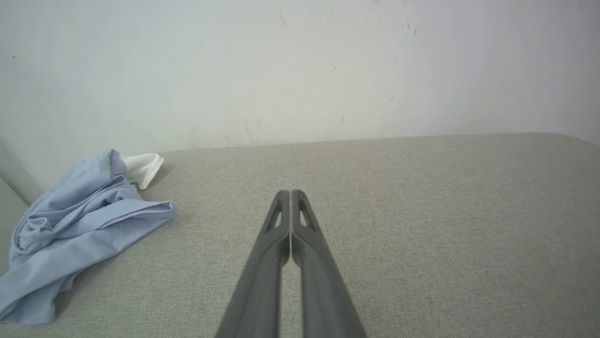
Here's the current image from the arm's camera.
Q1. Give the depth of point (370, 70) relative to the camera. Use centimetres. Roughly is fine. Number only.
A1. 56

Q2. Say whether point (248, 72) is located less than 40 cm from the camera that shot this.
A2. no

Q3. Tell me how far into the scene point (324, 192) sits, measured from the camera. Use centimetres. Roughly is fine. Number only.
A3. 34

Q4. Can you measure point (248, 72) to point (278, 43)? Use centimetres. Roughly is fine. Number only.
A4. 10

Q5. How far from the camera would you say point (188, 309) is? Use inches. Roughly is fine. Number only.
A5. 9

